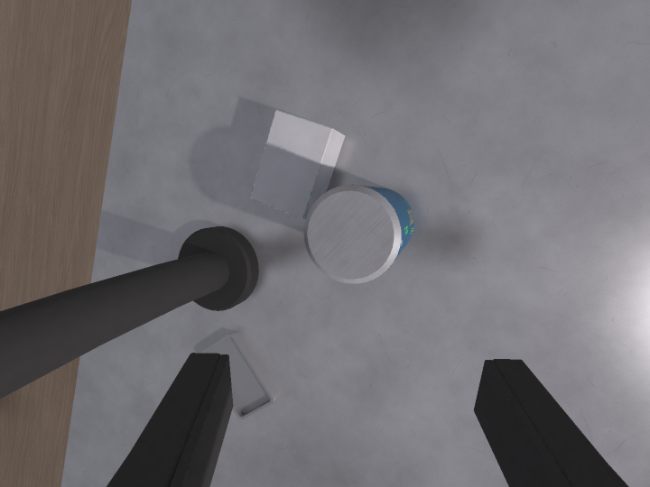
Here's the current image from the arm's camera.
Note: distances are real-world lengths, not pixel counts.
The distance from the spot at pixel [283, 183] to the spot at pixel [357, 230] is 12.0 cm.
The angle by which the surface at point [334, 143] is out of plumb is 0°.
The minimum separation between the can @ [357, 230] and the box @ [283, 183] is 2.6 cm.
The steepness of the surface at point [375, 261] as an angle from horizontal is 0°.
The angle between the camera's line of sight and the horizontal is 71°.
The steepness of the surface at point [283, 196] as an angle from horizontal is 0°.
